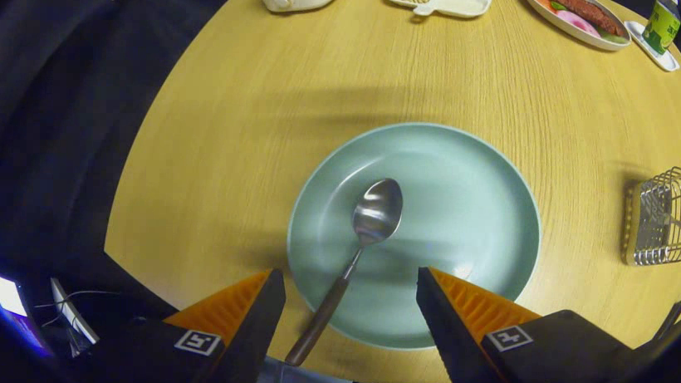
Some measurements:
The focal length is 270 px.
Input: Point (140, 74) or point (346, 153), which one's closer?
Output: Point (346, 153).
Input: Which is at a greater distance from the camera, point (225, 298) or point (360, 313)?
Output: Point (360, 313).
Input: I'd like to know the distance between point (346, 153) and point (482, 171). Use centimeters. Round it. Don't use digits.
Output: Twelve centimetres.
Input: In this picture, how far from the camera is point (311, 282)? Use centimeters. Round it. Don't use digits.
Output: Twenty-two centimetres.
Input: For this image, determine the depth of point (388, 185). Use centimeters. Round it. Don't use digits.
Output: Twenty-three centimetres.
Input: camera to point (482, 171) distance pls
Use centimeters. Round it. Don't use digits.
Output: Twenty-one centimetres.
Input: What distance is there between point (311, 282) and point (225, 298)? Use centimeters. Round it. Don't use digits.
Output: Twelve centimetres.
